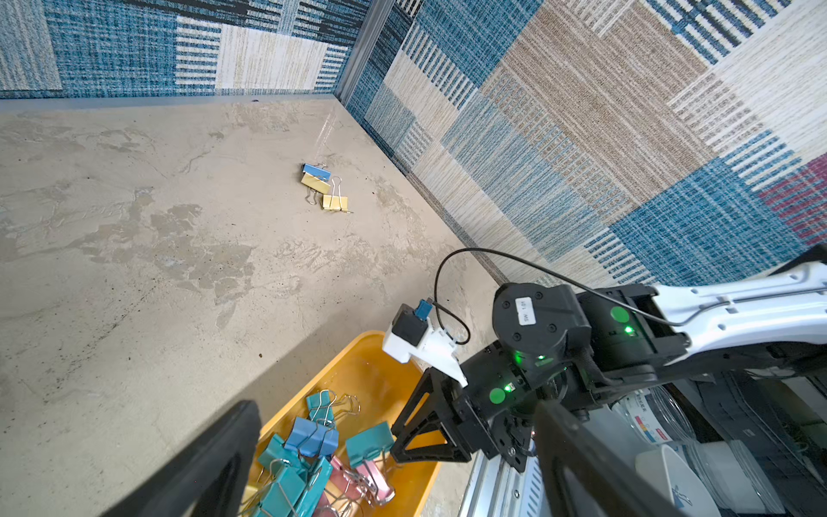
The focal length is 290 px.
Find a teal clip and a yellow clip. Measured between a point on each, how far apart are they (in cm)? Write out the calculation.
Teal clip: at (371, 442), depth ~ 31.4 cm
Yellow clip: at (323, 187), depth ~ 53.3 cm
Difference in the image plane ~ 32.4 cm
Depth difference = 53.3 - 31.4 = 21.9 cm
Total distance = sqrt(difference in the image plane**2 + depth difference**2) = sqrt(32.4**2 + 21.9**2) = 39.1 cm
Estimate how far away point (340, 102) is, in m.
0.80
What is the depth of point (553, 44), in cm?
53.2
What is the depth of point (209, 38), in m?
0.47
